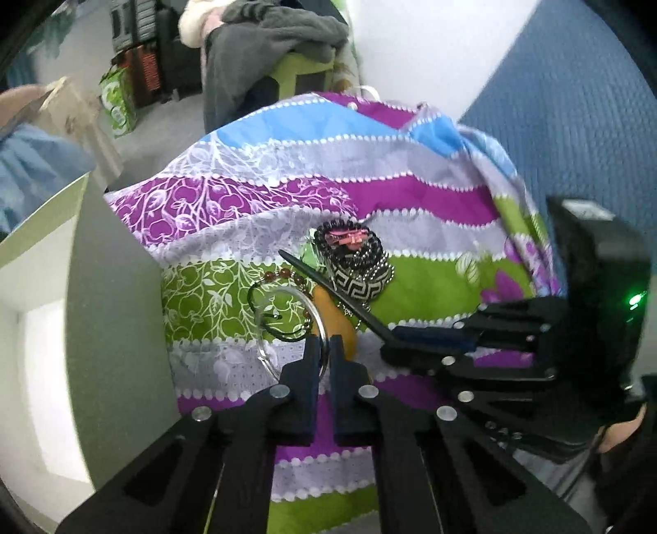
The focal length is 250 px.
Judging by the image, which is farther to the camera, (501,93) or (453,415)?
(501,93)

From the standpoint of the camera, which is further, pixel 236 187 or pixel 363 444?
pixel 236 187

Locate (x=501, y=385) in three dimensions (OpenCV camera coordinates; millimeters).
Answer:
(90, 55, 96)

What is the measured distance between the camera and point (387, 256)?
0.220 metres

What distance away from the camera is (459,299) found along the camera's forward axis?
216 mm

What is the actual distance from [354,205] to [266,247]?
9.1 cm

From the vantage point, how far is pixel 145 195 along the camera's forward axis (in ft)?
0.569

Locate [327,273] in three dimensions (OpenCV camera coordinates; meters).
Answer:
(0.003, -0.002, 0.192)

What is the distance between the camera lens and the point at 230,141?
0.798 ft

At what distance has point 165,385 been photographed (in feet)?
0.418

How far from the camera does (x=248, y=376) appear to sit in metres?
0.151

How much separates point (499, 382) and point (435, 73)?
58.0cm

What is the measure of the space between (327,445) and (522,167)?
0.384 metres

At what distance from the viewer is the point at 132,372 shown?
0.300 ft

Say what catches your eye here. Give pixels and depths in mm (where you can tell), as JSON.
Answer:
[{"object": "thin clear bangle", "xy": [283, 325]}, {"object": "blue mat", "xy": [575, 103]}, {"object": "bedspread", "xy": [431, 193], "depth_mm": 276}]

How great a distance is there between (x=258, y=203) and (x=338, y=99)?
0.748 ft

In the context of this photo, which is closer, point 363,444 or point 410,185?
point 363,444

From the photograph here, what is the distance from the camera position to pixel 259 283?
7.42 inches
